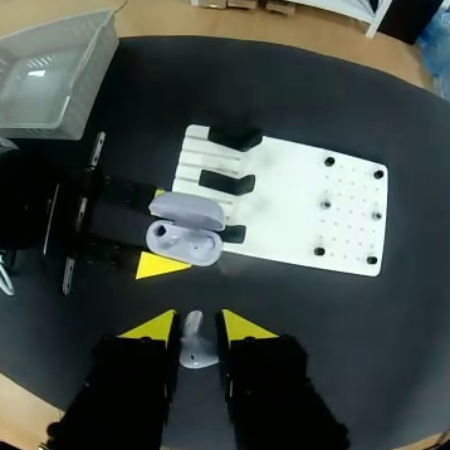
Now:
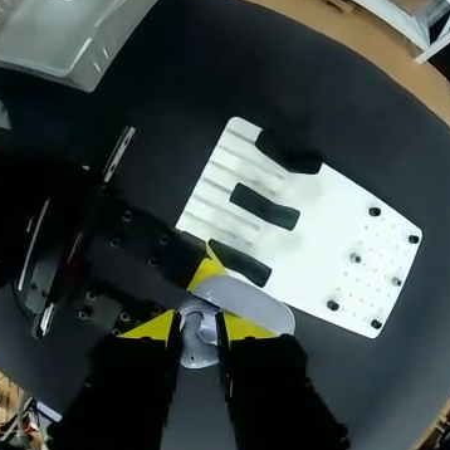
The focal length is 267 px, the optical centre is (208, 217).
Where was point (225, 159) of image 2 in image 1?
[191, 158]
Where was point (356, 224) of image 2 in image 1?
[316, 176]
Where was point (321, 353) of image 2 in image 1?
[323, 301]
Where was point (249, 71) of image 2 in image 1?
[193, 88]
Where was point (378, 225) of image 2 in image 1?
[338, 172]
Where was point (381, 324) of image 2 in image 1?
[377, 260]
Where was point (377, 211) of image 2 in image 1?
[332, 160]
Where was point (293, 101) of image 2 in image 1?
[233, 99]
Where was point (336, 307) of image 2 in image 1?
[322, 252]
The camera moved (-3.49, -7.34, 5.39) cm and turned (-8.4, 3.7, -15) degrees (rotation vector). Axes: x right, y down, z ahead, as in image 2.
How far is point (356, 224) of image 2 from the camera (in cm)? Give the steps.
Match in image 1: (316, 176)
Lens distortion: too large to triangulate
Depth by eye ≈ 27.5 cm
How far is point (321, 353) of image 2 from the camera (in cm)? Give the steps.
Match in image 1: (323, 301)
Lens distortion: too large to triangulate
Depth by eye ≈ 28.0 cm
